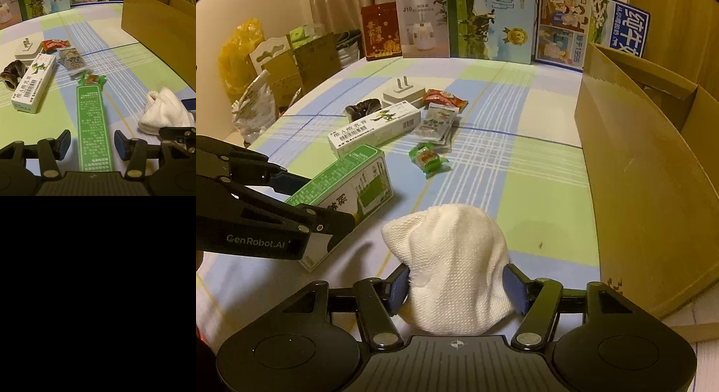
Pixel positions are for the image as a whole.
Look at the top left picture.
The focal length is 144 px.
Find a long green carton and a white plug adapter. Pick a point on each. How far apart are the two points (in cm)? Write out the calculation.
Long green carton: pixel (94, 126), depth ≈ 13.7 cm
White plug adapter: pixel (27, 50), depth ≈ 27.5 cm
Offset in the image plane ≈ 19.4 cm
Depth offset = 27.5 − 13.7 = 13.8 cm
Straight-line distance = √(offset in the image plane² + depth offset²) = √(19.4² + 13.8²) = 23.8 cm
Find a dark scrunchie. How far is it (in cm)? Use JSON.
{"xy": [12, 72], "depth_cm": 24.7}
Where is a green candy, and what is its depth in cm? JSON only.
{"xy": [93, 79], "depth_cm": 24.3}
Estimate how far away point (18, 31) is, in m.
0.399
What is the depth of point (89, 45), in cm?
33.4
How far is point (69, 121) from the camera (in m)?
0.209
